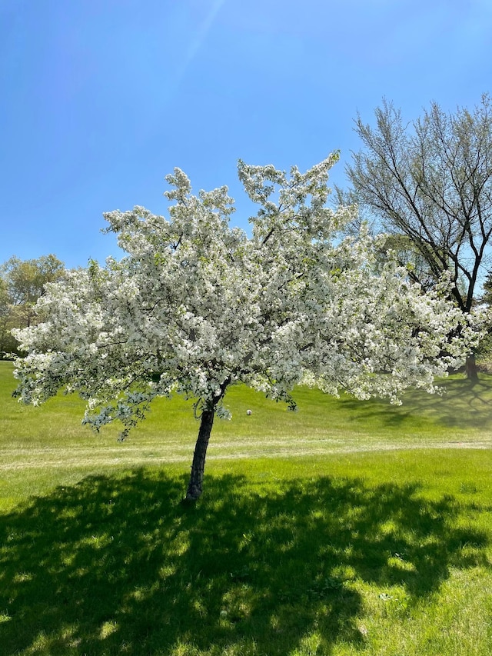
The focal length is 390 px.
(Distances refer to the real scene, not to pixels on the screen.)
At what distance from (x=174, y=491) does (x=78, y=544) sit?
3648mm

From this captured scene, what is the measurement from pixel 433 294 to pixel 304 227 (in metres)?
4.49

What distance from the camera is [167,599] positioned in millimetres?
6941

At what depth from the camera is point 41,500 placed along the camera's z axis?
41.1 feet

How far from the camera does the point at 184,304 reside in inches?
389

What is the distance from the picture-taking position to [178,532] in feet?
31.2

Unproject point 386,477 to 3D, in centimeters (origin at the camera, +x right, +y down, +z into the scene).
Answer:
(473, 503, 1299)

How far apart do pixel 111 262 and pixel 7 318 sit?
68.4m

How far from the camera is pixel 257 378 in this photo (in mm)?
10484

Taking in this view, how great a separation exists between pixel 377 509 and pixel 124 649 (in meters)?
6.84

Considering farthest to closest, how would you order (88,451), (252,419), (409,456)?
(252,419) → (88,451) → (409,456)

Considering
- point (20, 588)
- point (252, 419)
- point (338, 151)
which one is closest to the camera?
point (20, 588)

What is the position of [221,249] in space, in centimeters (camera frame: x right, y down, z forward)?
(-71, -230, 1131)

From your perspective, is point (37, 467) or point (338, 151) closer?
point (338, 151)

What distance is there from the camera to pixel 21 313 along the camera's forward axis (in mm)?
63406

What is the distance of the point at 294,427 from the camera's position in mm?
29688

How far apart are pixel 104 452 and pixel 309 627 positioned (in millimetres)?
17964

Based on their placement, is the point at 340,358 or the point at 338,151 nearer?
the point at 340,358

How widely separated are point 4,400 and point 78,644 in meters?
32.3

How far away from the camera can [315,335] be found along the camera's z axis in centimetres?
987

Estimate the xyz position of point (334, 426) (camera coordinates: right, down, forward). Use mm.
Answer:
(7044, 7806, 30547)

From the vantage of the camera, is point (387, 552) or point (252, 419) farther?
point (252, 419)

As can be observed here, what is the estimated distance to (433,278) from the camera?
3941 cm
